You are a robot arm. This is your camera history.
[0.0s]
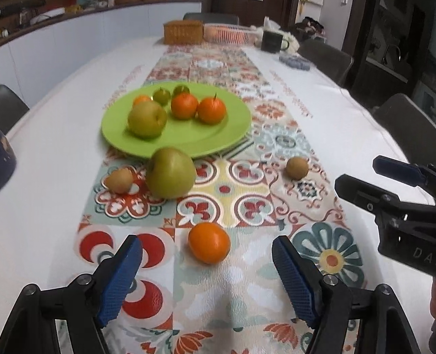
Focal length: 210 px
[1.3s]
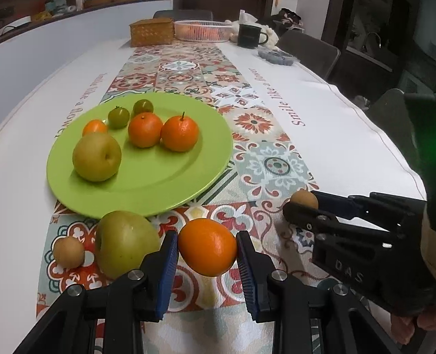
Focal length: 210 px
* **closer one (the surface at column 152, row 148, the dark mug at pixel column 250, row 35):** the surface at column 152, row 148
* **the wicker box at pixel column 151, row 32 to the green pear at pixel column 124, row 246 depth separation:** 494 millimeters
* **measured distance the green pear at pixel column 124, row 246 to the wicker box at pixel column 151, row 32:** 777 millimeters
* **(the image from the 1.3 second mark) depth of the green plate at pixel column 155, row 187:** 184 millimeters
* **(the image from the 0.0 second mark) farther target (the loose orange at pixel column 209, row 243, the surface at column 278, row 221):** the surface at column 278, row 221
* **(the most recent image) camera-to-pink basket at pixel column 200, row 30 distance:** 655 millimeters
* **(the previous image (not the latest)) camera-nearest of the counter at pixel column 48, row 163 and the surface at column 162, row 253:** the surface at column 162, row 253
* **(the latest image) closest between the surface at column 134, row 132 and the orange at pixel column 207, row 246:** the orange at pixel column 207, row 246
